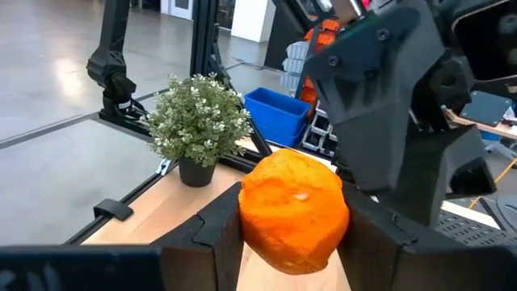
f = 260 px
If the robot finishes with the plant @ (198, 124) and moves on to the orange toy fruit @ (295, 215), is its sideways motion in the image to the right or left?
Answer: Right
Would shifting the orange toy fruit @ (295, 215) a little to the left in the picture bring it closer to the plant there?
Answer: Yes
